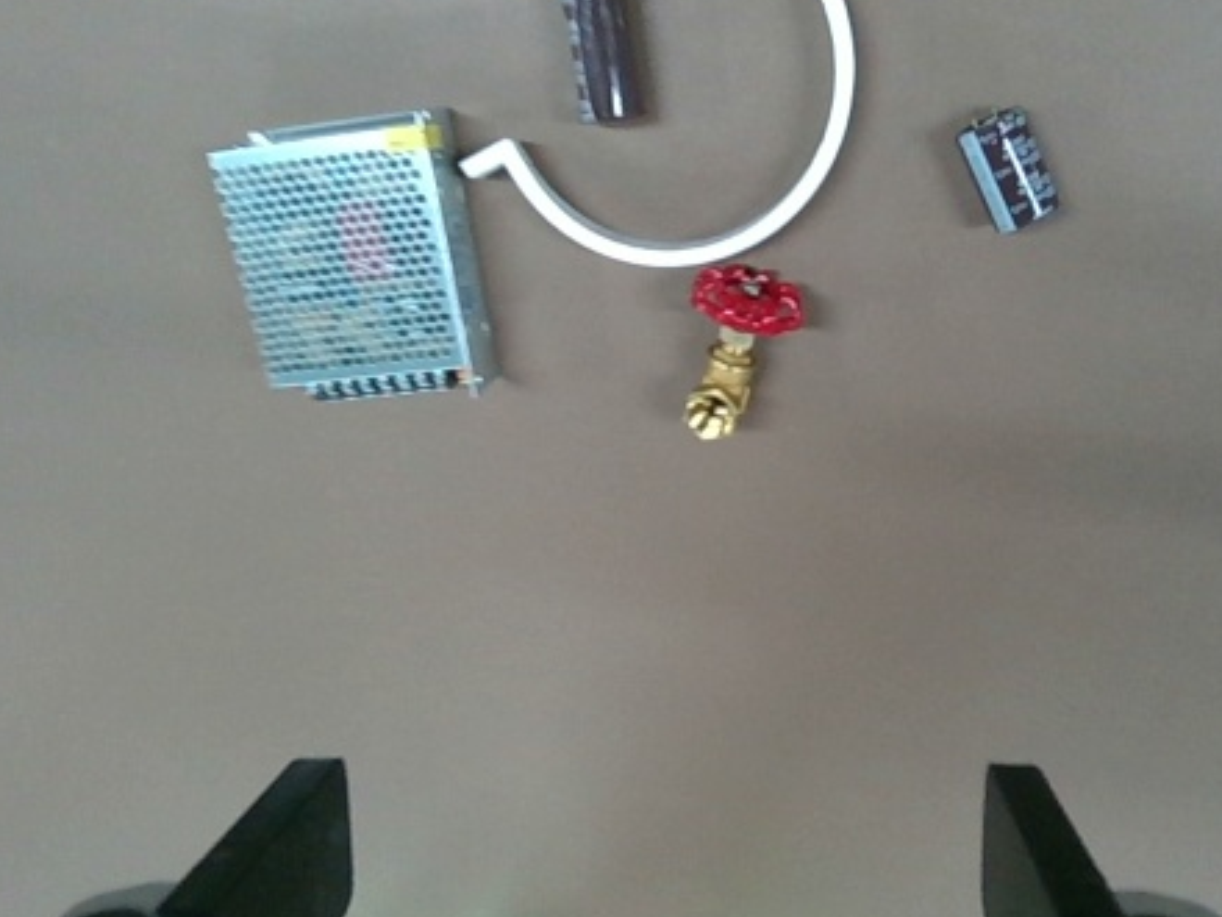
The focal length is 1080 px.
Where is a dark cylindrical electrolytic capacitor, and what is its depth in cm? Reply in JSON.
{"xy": [606, 45], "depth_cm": 45.5}
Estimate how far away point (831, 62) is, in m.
0.471
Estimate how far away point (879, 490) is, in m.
0.533
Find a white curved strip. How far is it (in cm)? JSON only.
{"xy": [804, 187], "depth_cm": 46.9}
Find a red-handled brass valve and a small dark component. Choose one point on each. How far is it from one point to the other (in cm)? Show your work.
Red-handled brass valve: pixel (740, 332), depth ≈ 48.4 cm
Small dark component: pixel (1009, 170), depth ≈ 45.5 cm
Offset in the image plane ≈ 13.2 cm
Depth offset = 48.4 - 45.5 = 2.9 cm
Total distance = √(offset in the image plane² + depth offset²) = √(13.2² + 2.9²) = 13.5 cm
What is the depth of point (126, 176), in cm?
51.4
